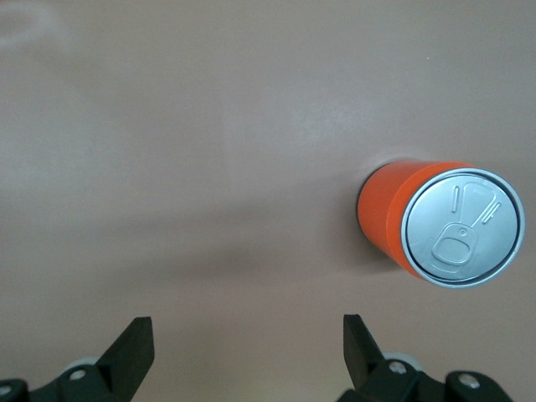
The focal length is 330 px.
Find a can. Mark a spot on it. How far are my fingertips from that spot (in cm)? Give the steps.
Where the fingertips would meet: pixel (248, 320), depth ~ 16.4 cm
Can: pixel (447, 219), depth ~ 43.3 cm
Ahead = object depth - fingertip depth = 43.3 - 16.4 = 26.9 cm
Right of the fingertips ~ 24.9 cm
Down from the fingertips ~ -3.6 cm
Distance = sqrt(ahead**2 + right**2 + down**2) = sqrt(26.9**2 + 24.9**2 + (-3.6)**2) = 36.8 cm
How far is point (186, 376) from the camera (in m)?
0.699
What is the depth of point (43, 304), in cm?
67.9
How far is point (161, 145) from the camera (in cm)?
62.9
